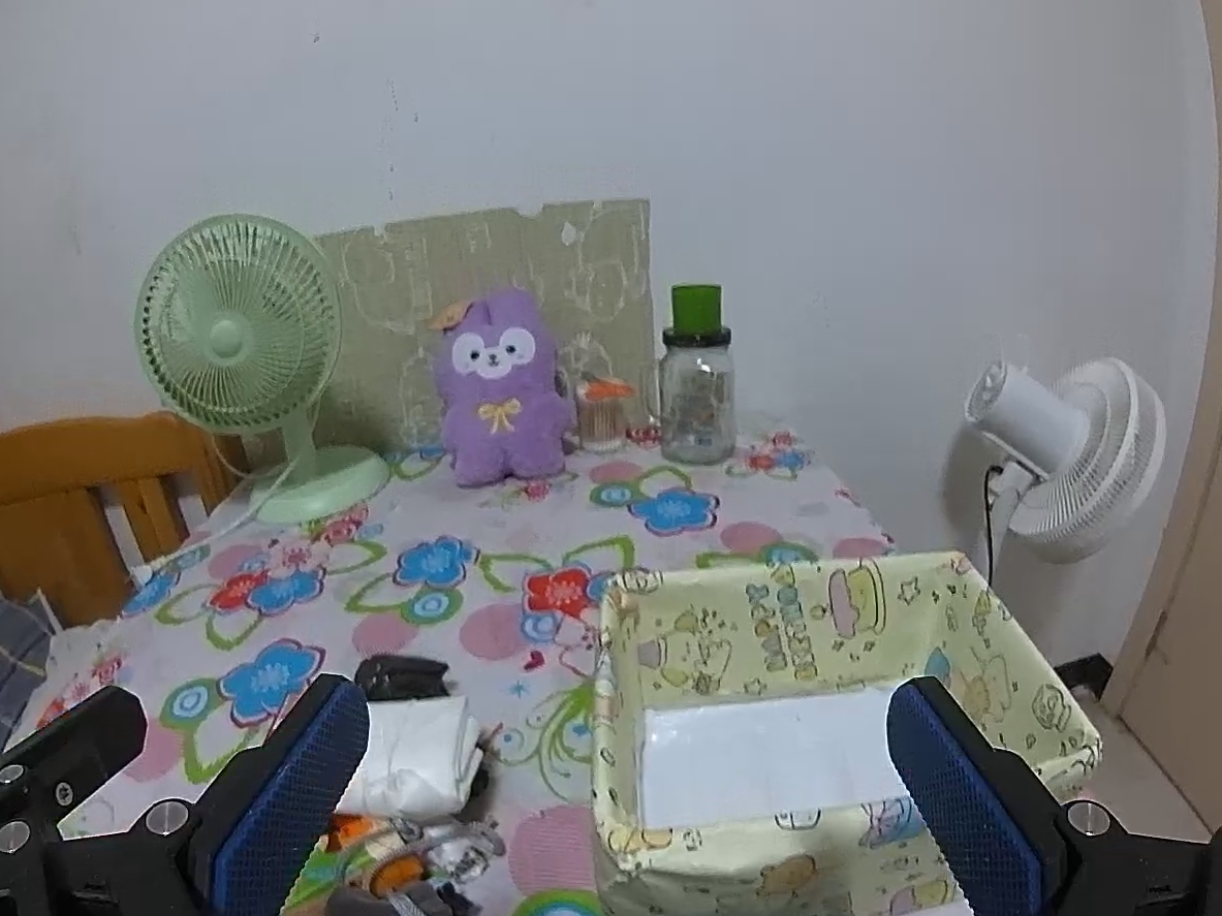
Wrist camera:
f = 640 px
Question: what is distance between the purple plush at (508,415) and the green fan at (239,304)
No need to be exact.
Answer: roughly 0.29 m

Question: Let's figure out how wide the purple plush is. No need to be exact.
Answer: roughly 0.12 m

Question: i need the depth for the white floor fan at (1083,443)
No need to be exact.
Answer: roughly 0.65 m

